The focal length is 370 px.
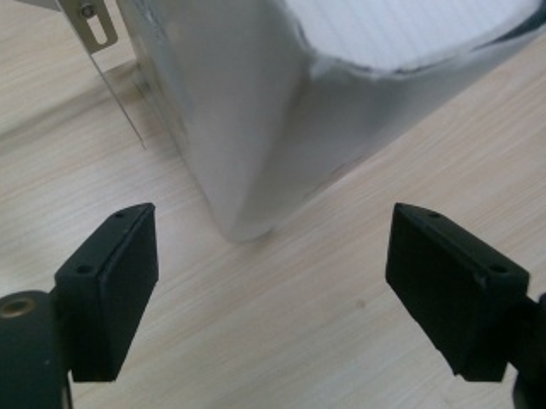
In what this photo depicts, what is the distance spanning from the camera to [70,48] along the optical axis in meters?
0.25

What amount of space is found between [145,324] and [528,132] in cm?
31.6

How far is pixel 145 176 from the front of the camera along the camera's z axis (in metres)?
0.24

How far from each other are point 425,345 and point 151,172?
0.712ft

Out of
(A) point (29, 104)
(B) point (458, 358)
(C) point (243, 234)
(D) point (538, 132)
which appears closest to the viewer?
(B) point (458, 358)

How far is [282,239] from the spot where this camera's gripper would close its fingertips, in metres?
0.14

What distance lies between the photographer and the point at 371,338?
250 millimetres

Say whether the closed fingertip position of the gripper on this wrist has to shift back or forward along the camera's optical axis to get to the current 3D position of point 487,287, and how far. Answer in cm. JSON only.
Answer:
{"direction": "back", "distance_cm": 4.2}

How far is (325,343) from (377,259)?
0.219 ft

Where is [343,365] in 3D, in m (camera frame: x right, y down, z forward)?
(0.045, 0.104, 0.243)

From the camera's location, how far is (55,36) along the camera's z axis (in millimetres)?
249

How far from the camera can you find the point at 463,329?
0.253ft

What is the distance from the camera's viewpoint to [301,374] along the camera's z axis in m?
0.24

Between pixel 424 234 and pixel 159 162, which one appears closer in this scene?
pixel 424 234

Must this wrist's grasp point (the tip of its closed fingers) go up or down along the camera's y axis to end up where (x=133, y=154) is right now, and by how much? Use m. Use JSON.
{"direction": "up", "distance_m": 0.042}

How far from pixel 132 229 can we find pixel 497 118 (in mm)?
308

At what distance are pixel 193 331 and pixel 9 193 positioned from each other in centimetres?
14.9

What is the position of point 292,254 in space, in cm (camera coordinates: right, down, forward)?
(1.2, 3.4, 25.0)

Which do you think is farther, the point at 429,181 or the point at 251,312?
the point at 429,181

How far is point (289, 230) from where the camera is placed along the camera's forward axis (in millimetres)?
253

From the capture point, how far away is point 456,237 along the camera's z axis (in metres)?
0.09

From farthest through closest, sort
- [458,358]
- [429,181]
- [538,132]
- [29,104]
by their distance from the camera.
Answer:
[538,132] → [429,181] → [29,104] → [458,358]

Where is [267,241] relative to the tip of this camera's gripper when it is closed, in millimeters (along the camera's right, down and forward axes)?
(-3, 17, 135)

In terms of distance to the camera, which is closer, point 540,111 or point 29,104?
point 29,104

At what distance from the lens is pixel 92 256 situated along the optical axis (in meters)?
0.07

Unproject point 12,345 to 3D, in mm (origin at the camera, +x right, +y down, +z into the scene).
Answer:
(-39, 21, 52)
